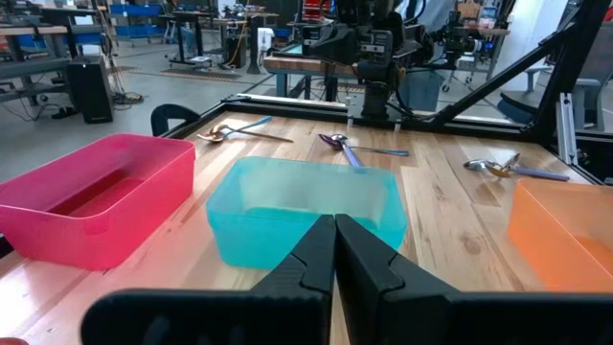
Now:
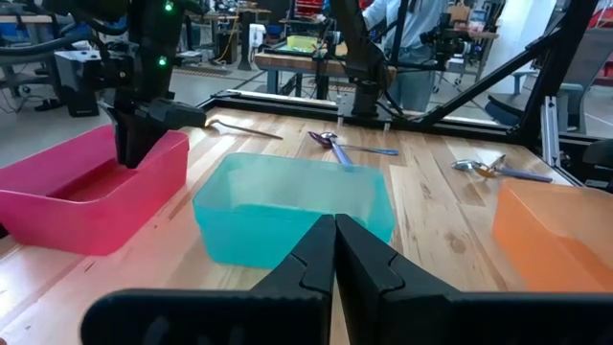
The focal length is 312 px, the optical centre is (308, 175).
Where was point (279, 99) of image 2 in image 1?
[288, 102]
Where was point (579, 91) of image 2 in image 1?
[596, 86]
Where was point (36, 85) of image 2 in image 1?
[53, 94]
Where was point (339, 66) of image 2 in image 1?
[348, 68]
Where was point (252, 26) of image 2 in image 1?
[260, 30]
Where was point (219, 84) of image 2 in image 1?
[229, 89]
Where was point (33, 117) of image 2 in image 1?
[50, 125]
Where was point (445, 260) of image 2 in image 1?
[459, 261]
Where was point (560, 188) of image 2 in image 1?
[578, 186]
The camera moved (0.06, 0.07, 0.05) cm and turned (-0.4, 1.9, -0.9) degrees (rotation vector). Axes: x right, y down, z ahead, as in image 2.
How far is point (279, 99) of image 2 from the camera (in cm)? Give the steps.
Match in image 1: (288, 102)
Lens distortion: small
Corrected for the turn = (288, 102) rotated by (0.4, -1.9, 0.9) degrees = (279, 99)
Parallax in x = 279 - 279 = 0 px, too small to triangulate
Depth by eye ~ 82.0 cm
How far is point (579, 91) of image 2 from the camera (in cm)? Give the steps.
Match in image 1: (596, 86)
Lens distortion: small
Corrected for the turn = (596, 86) rotated by (0.4, -1.9, 0.9) degrees = (579, 91)
Parallax in x = 579 - 579 = 0 px, too small to triangulate
Depth by eye ~ 186.3 cm
